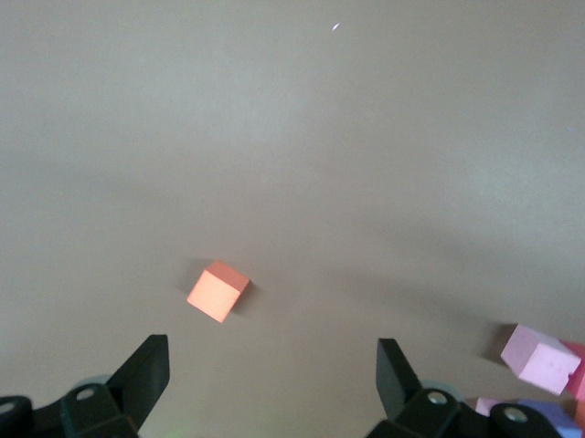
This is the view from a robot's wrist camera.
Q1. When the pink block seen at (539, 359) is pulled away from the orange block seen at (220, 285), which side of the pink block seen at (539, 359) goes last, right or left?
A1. left

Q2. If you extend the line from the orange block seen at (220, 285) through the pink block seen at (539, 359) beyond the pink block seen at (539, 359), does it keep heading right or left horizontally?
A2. right

